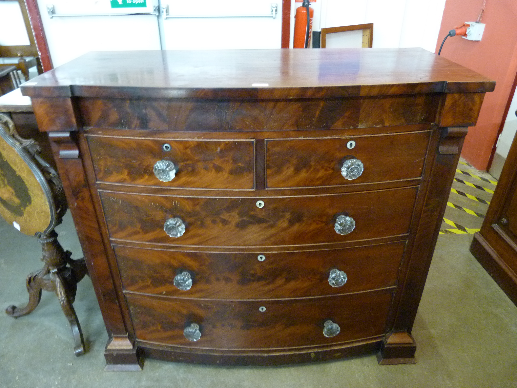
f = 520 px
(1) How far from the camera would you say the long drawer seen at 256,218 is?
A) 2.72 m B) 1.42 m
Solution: B)
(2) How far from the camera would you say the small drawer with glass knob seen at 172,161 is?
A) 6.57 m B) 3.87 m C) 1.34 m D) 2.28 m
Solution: C)
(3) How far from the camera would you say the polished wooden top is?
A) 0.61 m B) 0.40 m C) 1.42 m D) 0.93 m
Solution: C)
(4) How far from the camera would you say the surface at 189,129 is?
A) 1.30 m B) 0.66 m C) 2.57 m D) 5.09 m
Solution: A)
